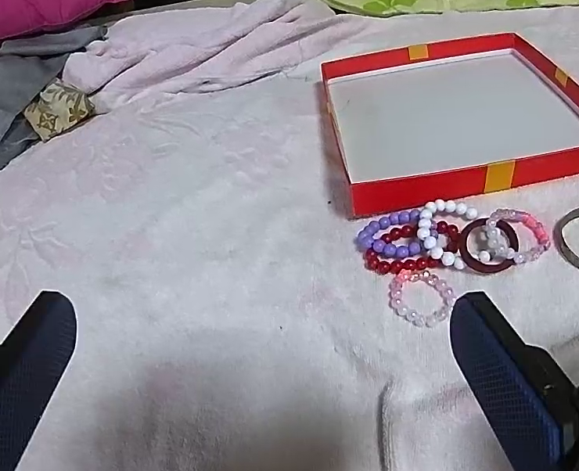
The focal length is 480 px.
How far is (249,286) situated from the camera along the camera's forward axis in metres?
0.360

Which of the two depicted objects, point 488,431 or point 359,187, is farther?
point 359,187

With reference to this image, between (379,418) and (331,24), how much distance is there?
622 millimetres

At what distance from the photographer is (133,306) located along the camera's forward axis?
1.199ft

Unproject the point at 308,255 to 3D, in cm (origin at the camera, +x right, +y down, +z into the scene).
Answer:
(1.5, 1.6, 37.3)

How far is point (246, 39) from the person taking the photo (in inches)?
26.55

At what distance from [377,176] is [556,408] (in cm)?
35.9

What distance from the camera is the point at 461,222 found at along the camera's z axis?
36.1 cm

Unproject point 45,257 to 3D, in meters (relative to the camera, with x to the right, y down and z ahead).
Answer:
(-0.239, 0.028, 0.433)

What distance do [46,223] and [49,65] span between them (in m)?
0.404

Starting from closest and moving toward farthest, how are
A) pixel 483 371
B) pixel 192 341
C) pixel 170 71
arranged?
1. pixel 483 371
2. pixel 192 341
3. pixel 170 71

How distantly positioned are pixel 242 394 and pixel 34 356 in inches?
8.67

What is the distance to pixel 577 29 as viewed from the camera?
1.982 ft

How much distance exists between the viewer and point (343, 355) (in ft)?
0.991

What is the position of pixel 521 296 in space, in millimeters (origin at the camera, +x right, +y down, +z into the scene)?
(157, 46, 299)

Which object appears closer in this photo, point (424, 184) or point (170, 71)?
point (424, 184)

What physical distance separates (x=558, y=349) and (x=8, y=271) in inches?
18.85

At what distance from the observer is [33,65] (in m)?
0.693

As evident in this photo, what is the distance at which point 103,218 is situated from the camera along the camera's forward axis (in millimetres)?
460

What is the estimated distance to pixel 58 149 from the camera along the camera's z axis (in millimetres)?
617

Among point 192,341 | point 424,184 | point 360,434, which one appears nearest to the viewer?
point 360,434

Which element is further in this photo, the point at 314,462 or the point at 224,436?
the point at 224,436

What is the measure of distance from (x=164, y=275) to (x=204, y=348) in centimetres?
8.5
